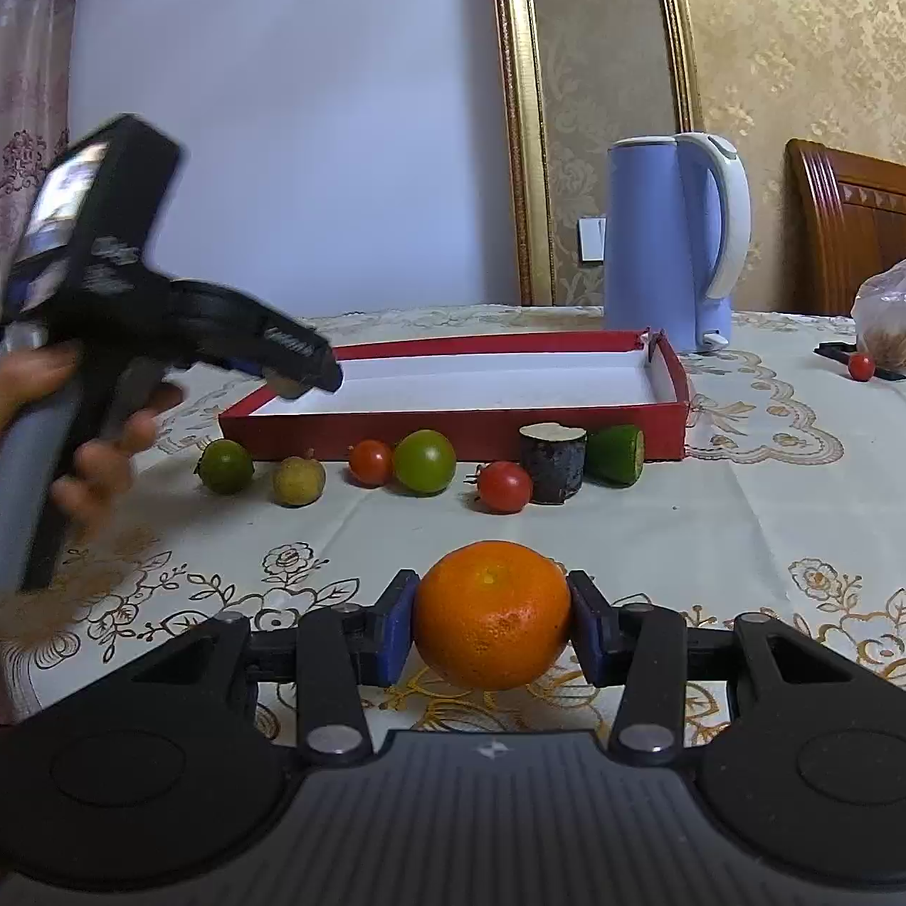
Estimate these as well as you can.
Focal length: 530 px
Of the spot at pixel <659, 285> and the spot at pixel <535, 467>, the spot at pixel <535, 467> is lower.
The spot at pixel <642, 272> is 3 in above the table.
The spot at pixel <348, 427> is 1 in above the table.
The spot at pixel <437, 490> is 0 in above the table.
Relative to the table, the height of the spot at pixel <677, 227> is 5 in.
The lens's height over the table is 5 in.
